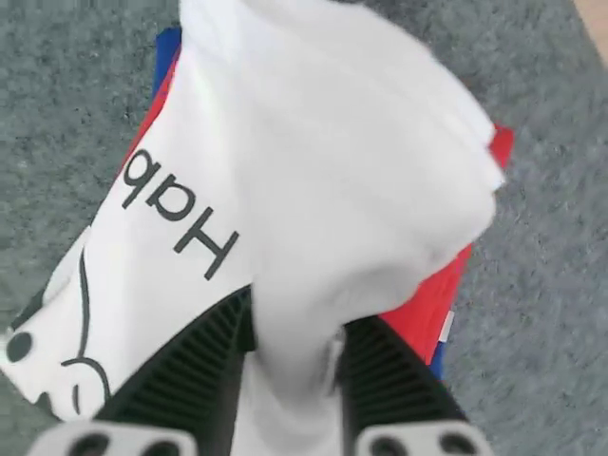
Operator: Is the red shirt @ (432, 294) or the surface at (576, 248) the nearer one?
Robot: The red shirt @ (432, 294)
Operator: what is distance of the blue shirt @ (168, 49) to the camera
In centimetres, please.
Robot: 18.5 centimetres
Operator: How far away does the surface at (57, 149) sit from the point where this was shot (centimetres)?
Robot: 19.5 centimetres
Operator: Which is farther from the spot the photo was taken from, the surface at (489, 20) or the surface at (419, 336)?
Robot: The surface at (489, 20)
Operator: Need depth of the surface at (535, 366) from the camera. In centimetres, please.
Robot: 22.9 centimetres
Operator: Distance of the surface at (179, 395) from the lens (centimetres)?
Robot: 8.7 centimetres
Operator: How far does the surface at (527, 263) lie from the point of view of this shot (centimetres)?
Robot: 22.5 centimetres
Operator: Distance of the red shirt @ (432, 294) relative to the blue shirt @ (168, 49) (centimetres)?
Robot: 15.3 centimetres
